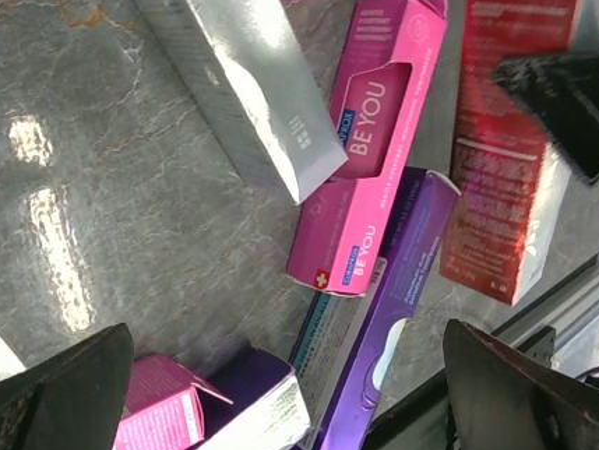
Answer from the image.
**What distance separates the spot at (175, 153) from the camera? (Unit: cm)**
25.7 cm

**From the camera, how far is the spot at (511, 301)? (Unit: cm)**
34.5 cm

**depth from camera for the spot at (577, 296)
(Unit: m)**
0.664 m

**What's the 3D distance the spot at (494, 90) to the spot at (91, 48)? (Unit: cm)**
20.9 cm

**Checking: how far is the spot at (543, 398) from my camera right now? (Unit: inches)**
3.6 in

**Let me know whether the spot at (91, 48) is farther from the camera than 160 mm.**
Yes

